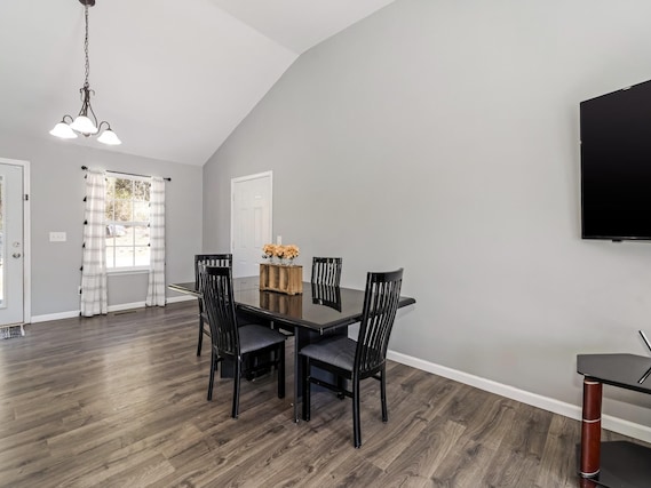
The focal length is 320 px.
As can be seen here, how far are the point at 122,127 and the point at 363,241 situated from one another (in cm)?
370

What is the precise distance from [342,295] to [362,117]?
1.98m

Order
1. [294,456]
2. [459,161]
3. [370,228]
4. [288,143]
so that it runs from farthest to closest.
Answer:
[288,143] > [370,228] > [459,161] > [294,456]

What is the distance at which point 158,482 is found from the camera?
1595 millimetres

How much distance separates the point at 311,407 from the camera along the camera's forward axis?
240 cm

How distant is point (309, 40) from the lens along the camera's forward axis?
3.87 m

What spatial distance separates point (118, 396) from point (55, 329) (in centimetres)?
243

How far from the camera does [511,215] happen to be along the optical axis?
8.50 feet

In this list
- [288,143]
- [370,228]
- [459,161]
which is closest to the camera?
[459,161]

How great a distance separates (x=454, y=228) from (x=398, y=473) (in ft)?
6.31

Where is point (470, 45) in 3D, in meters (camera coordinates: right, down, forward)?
(1.20, -1.65, 2.76)

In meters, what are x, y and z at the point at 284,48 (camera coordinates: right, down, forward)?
(-0.52, -2.43, 4.02)

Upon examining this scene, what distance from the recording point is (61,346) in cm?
341

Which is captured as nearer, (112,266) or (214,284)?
(214,284)

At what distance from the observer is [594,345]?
7.44 feet

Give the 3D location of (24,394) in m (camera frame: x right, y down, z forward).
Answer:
(-2.32, 1.16, 2.39)

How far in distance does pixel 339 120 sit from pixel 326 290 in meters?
2.02

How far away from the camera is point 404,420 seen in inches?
88.9

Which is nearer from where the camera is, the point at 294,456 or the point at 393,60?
the point at 294,456

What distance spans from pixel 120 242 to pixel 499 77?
539 cm

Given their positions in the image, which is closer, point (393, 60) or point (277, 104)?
point (393, 60)

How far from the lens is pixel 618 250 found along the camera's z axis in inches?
85.9

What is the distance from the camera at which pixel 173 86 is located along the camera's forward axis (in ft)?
13.2
